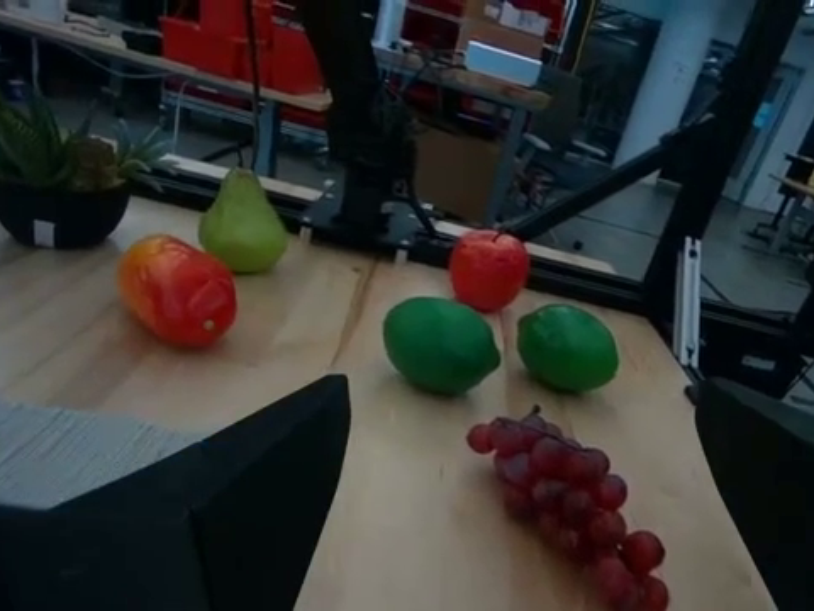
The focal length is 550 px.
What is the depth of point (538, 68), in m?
2.098
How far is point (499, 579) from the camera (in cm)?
27.7
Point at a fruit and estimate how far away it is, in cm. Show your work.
Position in the image: (436, 333)
Opposite edges: (405, 301), (473, 385)
Size in the image = √((473 − 405)² + (385 − 301)²) = 108 px
Actual size ≈ 7.9 cm
Distance from the camera = focal length × actual size / size in the image = 550 × 7.9 / 108 = 40.2 cm
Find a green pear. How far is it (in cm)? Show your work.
Position in the image: (239, 231)
Opposite edges: (215, 200), (281, 253)
Size in the image = √((281 − 215)² + (253 − 200)²) = 85 px
Actual size ≈ 7.1 cm
Distance from the camera = focal length × actual size / size in the image = 550 × 7.1 / 85 = 45.9 cm
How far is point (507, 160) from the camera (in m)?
2.257
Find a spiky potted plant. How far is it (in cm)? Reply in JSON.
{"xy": [56, 175], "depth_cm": 41.5}
